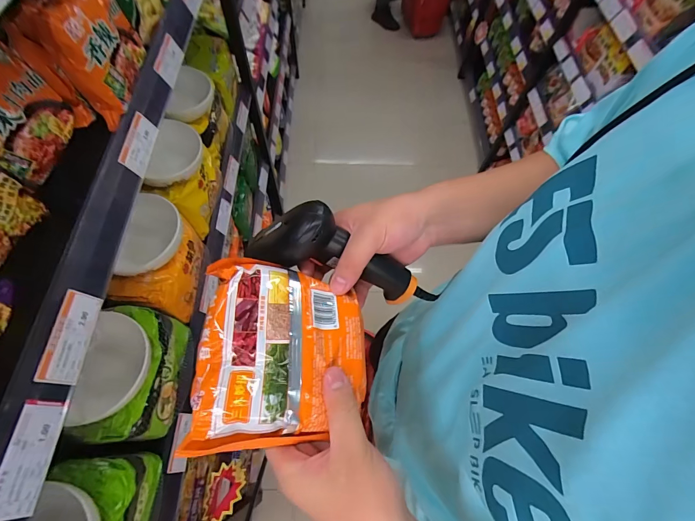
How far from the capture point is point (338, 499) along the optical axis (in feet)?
0.78

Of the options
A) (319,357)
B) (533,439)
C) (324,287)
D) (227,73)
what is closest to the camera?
(533,439)

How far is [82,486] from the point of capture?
1.502 feet

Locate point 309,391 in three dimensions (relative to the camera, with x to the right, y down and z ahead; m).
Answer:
(-0.029, 0.101, 0.259)

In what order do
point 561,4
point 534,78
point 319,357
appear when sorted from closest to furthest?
point 319,357 < point 561,4 < point 534,78

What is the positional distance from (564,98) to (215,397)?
1587mm

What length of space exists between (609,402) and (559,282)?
0.272 ft

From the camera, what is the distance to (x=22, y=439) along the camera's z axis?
312 mm

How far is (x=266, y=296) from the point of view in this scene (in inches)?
11.17

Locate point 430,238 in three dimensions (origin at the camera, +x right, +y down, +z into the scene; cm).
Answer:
(8.3, -2.2, 34.0)

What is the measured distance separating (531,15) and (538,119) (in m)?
0.51

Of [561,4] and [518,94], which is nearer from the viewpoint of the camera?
[561,4]

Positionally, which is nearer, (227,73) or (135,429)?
(135,429)

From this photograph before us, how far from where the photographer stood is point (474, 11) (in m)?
2.10

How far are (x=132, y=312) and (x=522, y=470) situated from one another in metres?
0.59

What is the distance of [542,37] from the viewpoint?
141.8cm

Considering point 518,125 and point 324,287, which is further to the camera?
point 518,125

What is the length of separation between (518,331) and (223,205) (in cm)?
77.0

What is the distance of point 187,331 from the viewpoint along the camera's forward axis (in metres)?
0.67

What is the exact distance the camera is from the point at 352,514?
0.769 ft

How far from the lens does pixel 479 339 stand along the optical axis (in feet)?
0.96

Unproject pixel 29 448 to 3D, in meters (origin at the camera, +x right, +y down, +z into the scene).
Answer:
(-0.296, 0.175, 0.315)

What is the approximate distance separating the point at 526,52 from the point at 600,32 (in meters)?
0.48
